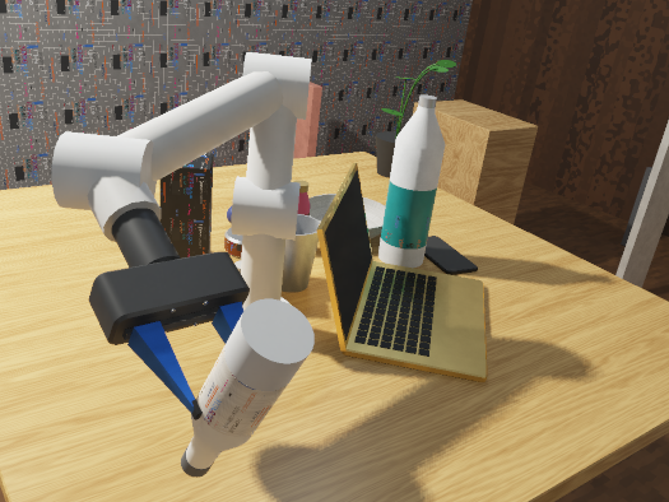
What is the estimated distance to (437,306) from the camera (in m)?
1.096

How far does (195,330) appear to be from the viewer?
973 millimetres

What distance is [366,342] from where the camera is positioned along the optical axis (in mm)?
974

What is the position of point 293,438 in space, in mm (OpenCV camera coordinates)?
(-49, 226, 786)

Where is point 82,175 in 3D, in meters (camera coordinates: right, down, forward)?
(-0.252, -0.076, 0.661)

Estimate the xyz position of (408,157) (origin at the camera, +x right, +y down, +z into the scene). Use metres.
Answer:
(0.129, -0.163, 1.155)

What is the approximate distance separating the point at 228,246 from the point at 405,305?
34.4 cm

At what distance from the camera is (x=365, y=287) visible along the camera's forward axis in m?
1.129

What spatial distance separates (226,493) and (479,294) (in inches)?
24.08

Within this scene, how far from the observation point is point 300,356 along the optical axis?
1.625 ft

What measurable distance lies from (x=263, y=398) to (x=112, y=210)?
257mm

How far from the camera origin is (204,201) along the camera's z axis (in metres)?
0.999

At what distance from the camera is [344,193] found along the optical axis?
1.036 meters

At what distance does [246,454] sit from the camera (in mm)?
754

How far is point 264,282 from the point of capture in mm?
932

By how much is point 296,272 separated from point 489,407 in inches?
15.05

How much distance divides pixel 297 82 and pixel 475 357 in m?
0.468
